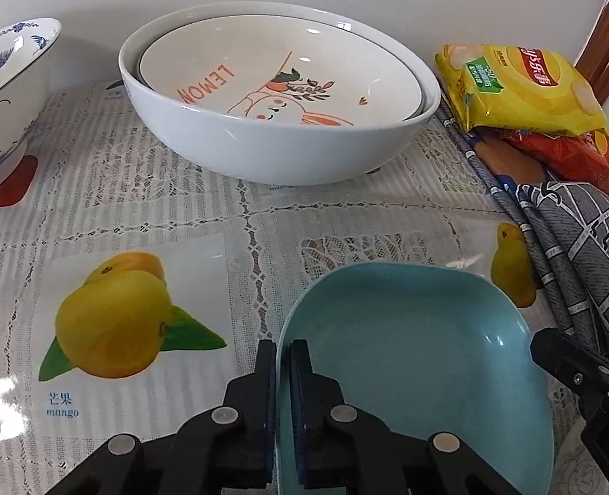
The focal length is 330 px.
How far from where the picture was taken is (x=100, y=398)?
4.34 inches

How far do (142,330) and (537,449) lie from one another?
0.197 meters

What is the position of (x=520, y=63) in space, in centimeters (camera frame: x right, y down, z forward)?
(21.2, -18.0, 23.4)

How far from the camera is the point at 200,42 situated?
206mm

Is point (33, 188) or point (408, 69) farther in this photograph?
point (408, 69)

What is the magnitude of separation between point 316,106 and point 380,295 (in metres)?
0.151

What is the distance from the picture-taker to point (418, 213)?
0.657 feet

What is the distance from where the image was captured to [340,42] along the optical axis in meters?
0.231

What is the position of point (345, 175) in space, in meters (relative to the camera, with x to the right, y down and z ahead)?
(0.022, -0.038, 0.173)

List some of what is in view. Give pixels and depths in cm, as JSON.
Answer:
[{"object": "LEMON plate", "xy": [280, 75], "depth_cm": 24.5}, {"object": "fruit-print tablecloth", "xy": [113, 317], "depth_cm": 12.6}, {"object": "light blue square plate", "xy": [419, 376], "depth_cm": 13.7}, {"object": "big white bowl", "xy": [286, 150], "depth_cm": 13.6}]

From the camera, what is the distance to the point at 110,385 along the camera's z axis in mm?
114

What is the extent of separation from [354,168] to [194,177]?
9.3 cm

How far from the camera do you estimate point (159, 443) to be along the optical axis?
6.5cm

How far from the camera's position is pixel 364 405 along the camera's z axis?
12.7cm

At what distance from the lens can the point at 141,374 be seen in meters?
0.121

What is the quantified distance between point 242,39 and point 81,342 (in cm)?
24.1

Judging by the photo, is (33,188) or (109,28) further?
(109,28)

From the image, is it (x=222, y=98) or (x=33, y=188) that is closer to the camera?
(x=33, y=188)
